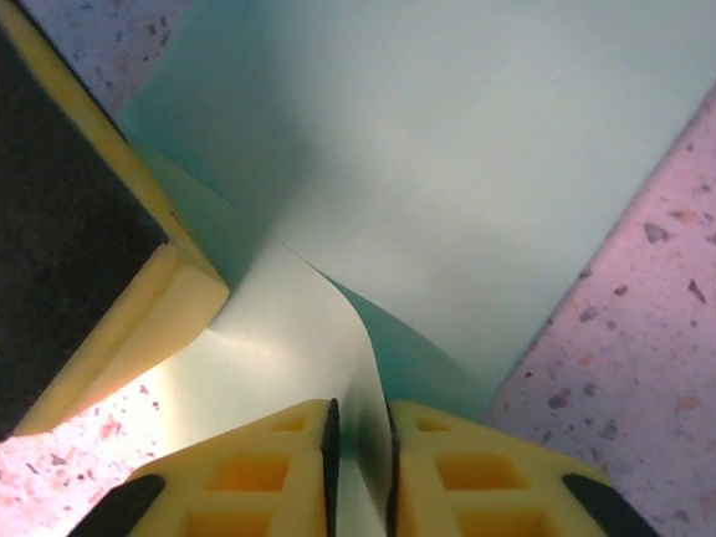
Q: Does the pale mint-green paper sheet located at (439, 114) lie closer than 0.1 m to the tips of the claw?
A: yes
